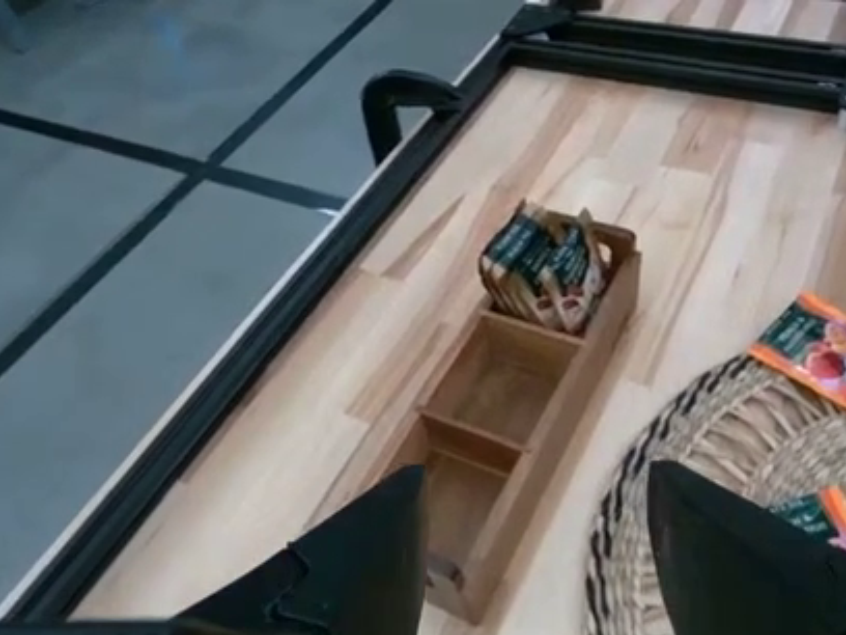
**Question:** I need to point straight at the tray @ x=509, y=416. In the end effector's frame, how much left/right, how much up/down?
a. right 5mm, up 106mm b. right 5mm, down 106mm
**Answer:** b.

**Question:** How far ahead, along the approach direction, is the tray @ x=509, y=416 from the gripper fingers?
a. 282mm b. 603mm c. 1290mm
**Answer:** a.

